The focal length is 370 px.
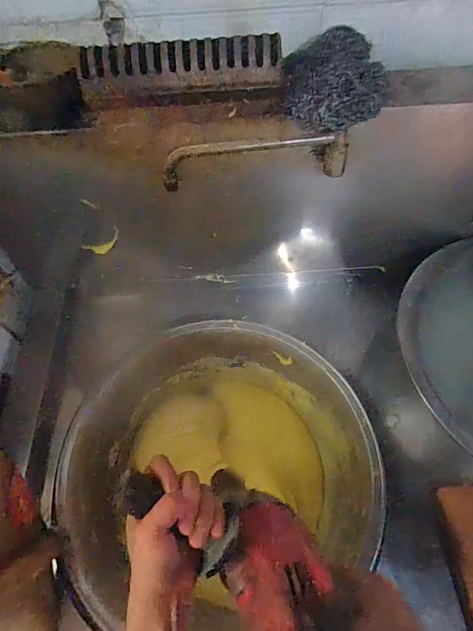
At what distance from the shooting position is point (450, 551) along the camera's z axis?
562 mm

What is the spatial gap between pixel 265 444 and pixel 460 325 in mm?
430

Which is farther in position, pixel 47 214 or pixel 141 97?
pixel 47 214

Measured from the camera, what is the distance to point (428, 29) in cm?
57.9

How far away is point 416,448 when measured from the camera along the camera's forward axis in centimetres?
63.4

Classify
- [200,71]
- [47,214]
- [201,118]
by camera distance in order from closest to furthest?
[200,71] < [201,118] < [47,214]

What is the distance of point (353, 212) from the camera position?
29.84 inches

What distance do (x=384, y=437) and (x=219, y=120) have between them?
1.910ft

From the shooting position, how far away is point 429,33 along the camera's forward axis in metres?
0.582

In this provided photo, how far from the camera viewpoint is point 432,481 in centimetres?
60.2

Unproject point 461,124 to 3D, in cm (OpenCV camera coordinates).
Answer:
(38.0, -32.4, 63.0)

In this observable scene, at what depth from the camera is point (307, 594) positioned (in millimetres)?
303

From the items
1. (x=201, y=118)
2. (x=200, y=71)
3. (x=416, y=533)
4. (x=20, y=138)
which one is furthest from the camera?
(x=20, y=138)

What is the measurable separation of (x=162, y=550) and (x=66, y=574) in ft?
1.119

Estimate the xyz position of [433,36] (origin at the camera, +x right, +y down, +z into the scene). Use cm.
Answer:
(30.8, -43.5, 58.3)

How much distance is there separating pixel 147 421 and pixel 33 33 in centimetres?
66.1

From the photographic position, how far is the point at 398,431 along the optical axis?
66.2 cm

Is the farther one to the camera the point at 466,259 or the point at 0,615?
the point at 466,259

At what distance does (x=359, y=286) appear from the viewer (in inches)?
30.97

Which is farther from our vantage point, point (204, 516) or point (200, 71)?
point (200, 71)

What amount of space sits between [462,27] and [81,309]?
83.2 cm

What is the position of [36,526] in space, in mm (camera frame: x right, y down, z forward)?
(-286, 301, 531)

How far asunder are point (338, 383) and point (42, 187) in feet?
2.178
